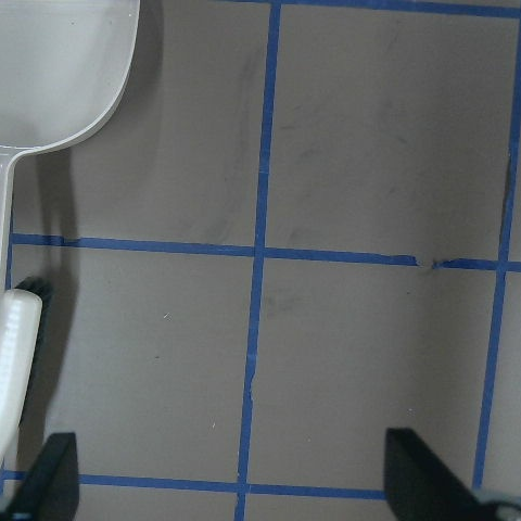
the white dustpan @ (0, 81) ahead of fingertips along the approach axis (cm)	33
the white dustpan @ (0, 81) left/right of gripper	left
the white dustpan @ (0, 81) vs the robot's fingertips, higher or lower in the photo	higher
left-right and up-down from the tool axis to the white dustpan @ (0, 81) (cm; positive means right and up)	-19, 19
